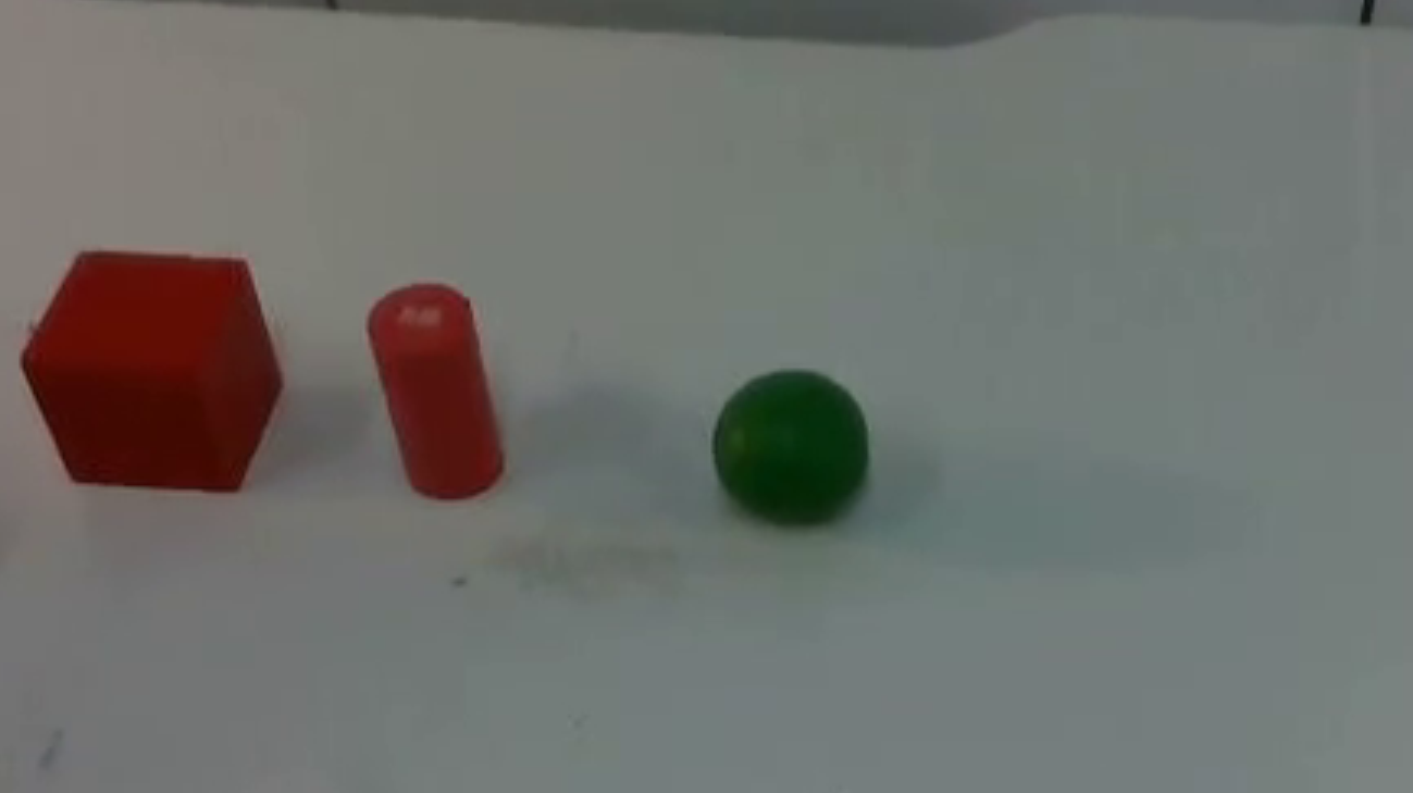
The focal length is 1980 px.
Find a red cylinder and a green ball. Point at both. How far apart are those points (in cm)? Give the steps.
Red cylinder: pixel (419, 327), depth: about 54.2 cm
Green ball: pixel (791, 435), depth: about 55.2 cm
Difference in the image plane: about 10.5 cm
Depth difference = 55.2 - 54.2 = 1.0 cm
Straight-line distance = sqrt(difference in the image plane^2 + depth difference^2) = sqrt(10.5^2 + 1.0^2) = 10.5 cm
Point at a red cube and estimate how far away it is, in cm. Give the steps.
Position in the image: (151, 370)
Edge pixels: (23, 362), (277, 378)
Apparent size = sqrt((277 - 23)^2 + (378 - 362)^2) = 255 px
True size: about 7.2 cm
Distance = focal length * true size / apparent size = 1980 * 7.2 / 255 = 55.9 cm
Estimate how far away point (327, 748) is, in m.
0.521
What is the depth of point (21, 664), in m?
0.541
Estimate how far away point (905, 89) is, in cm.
72.5
